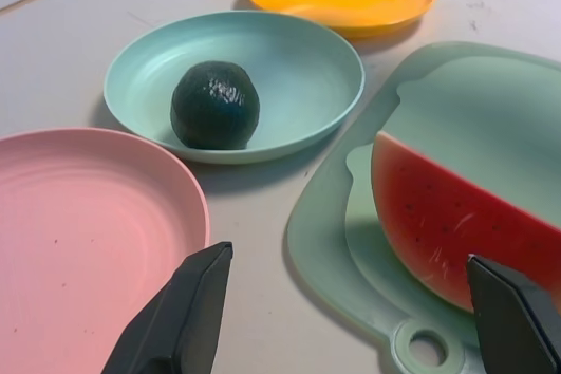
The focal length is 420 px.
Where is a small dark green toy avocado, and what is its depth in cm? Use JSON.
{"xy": [214, 104], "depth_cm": 25.8}
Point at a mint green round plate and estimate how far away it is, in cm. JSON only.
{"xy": [304, 71], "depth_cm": 35.3}
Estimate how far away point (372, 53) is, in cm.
37.9
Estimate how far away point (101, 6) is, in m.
0.429
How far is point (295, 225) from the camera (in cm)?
25.0
